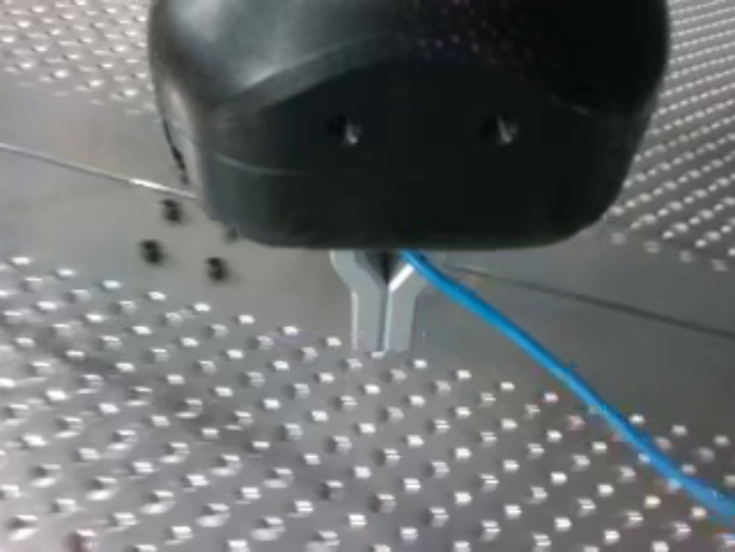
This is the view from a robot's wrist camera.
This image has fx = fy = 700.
Q1. Give me the direct distance from the spot at [389, 392] to the spot at [554, 293]. Answer in centimetres.
A1. 11.6 cm

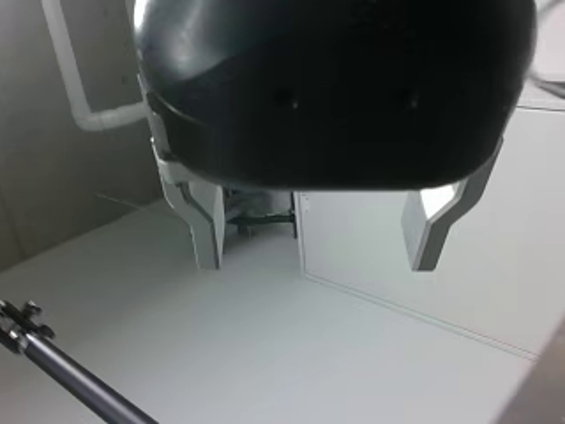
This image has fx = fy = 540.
Q2. Give me the direct distance from the clip near [9, 322] to the spot at [101, 299]. Answer in centimetres.
A2. 135.7 cm

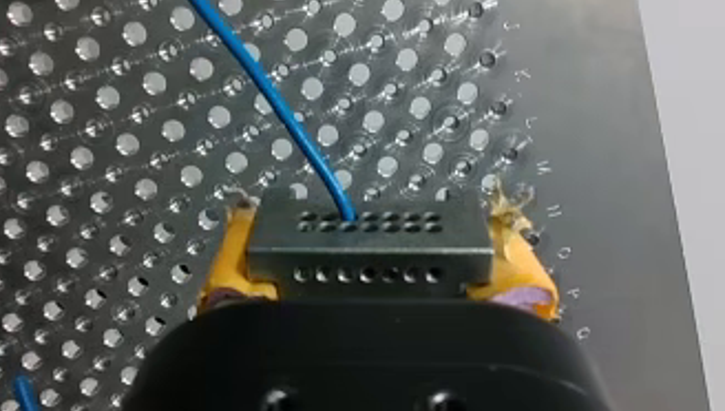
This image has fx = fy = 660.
Q3. Give me the direct distance from the connector near [365, 246] to the spot at [434, 348]. Answer in centimetres.
A3. 4.1 cm

